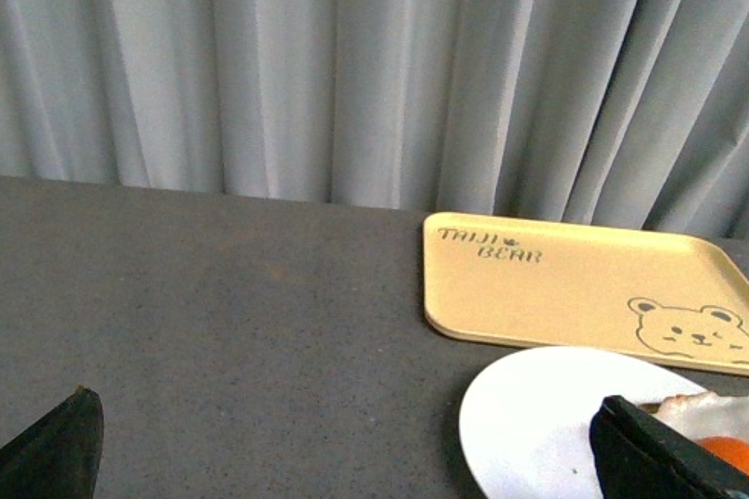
The plate at pixel column 530, row 408 closer than 60 centimetres to the fingertips? Reply YES or NO. YES
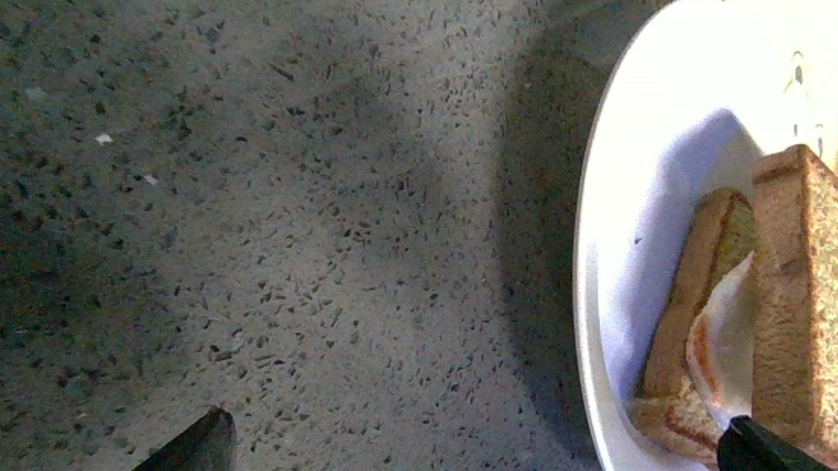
The plate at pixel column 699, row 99 closer than 30 centimetres to the fingertips? Reply YES or NO. YES
